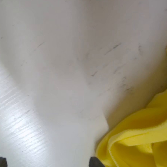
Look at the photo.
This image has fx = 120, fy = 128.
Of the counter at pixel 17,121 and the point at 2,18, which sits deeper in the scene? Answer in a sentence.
I'd go with the counter at pixel 17,121.
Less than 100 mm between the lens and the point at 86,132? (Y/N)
N
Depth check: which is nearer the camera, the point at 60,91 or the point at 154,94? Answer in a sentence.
The point at 60,91 is nearer the lens.
